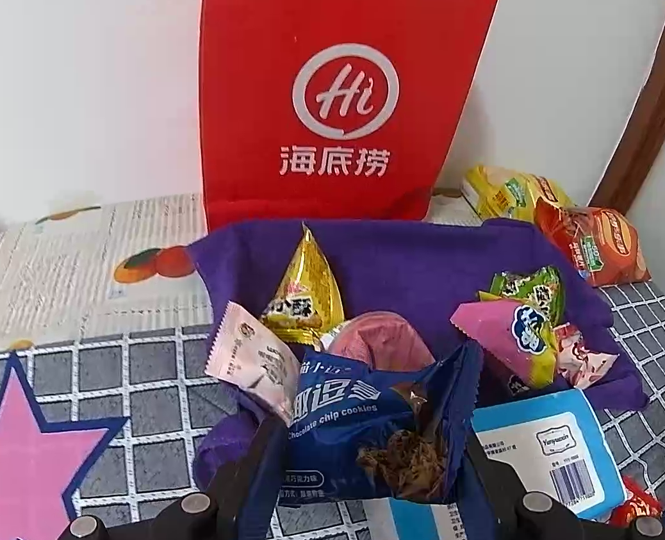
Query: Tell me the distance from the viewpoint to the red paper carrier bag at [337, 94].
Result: 11.3 inches.
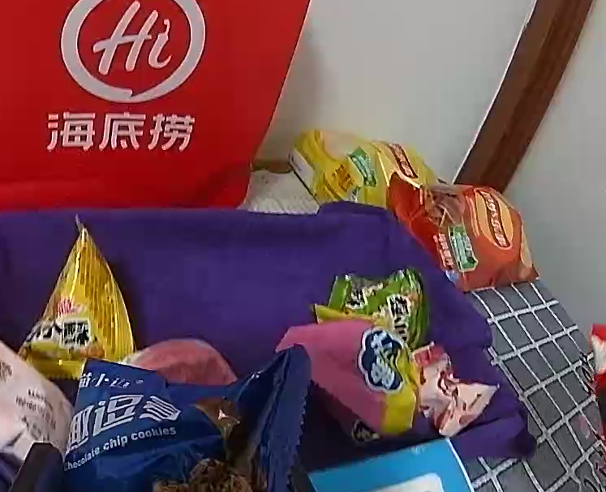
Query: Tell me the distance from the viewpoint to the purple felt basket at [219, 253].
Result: 14.0 inches.
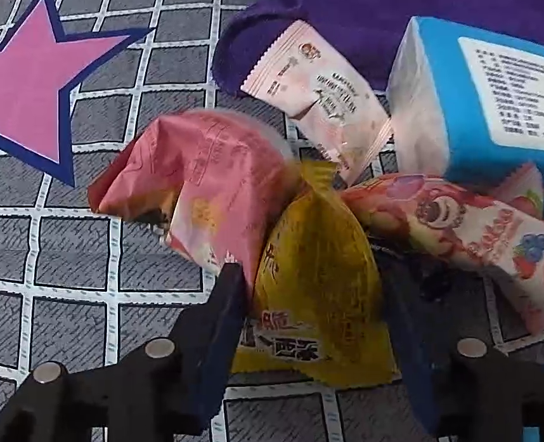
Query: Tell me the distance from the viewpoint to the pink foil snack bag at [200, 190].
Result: 4.8 inches.
